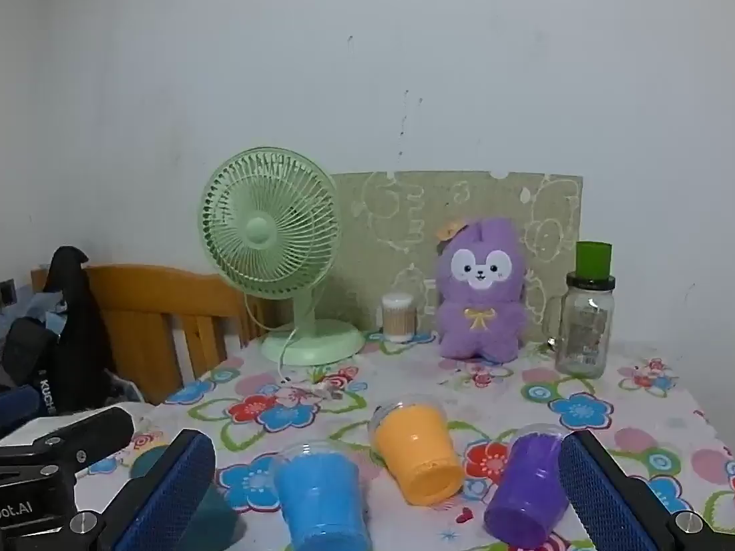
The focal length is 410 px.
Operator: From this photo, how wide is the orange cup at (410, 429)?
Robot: About 6.0 cm
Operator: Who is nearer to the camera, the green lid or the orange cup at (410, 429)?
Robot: The orange cup
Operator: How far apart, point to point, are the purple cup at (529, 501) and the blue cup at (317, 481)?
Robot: About 15.1 cm
